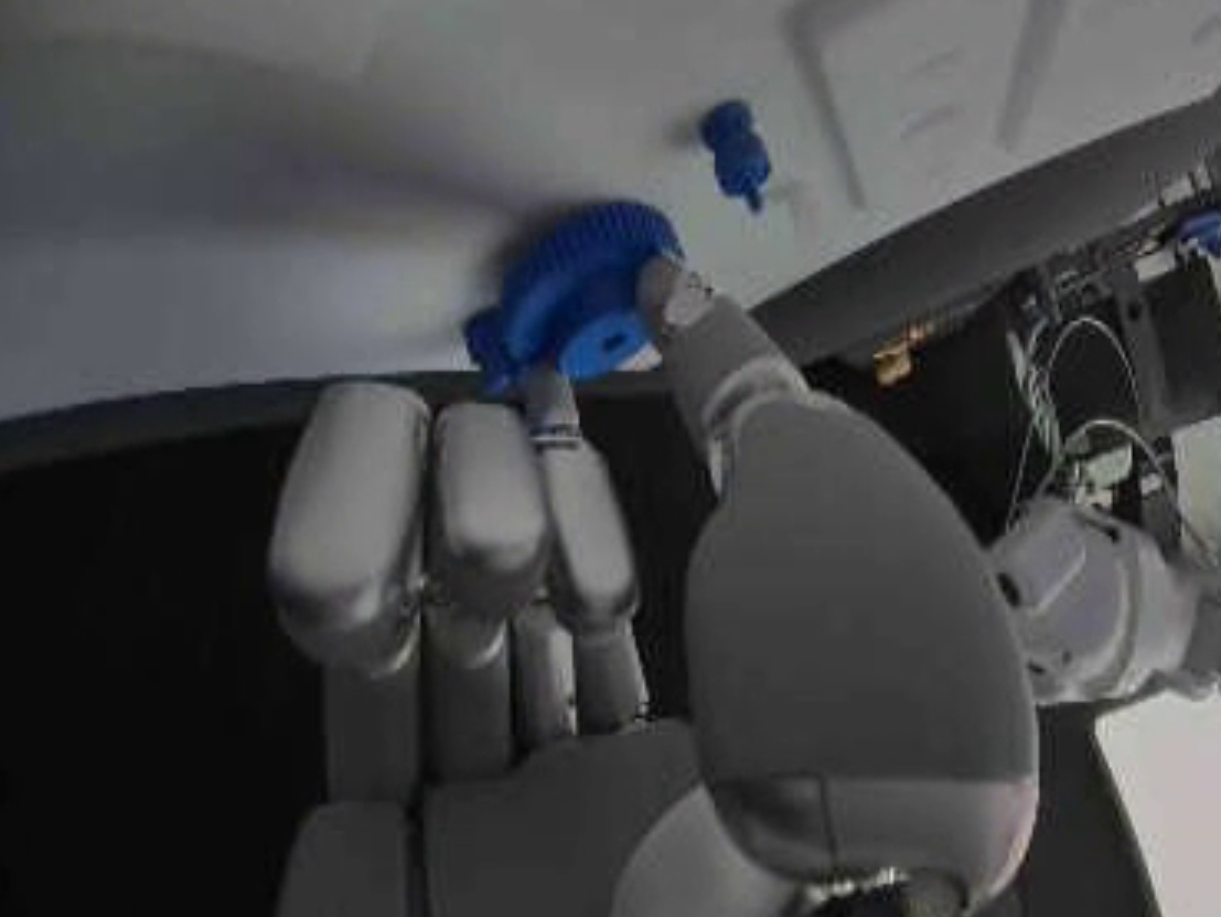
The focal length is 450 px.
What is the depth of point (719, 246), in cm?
16.7
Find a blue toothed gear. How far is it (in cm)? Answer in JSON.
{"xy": [570, 302], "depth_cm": 12.3}
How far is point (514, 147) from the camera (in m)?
0.084
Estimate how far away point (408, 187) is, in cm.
8.1
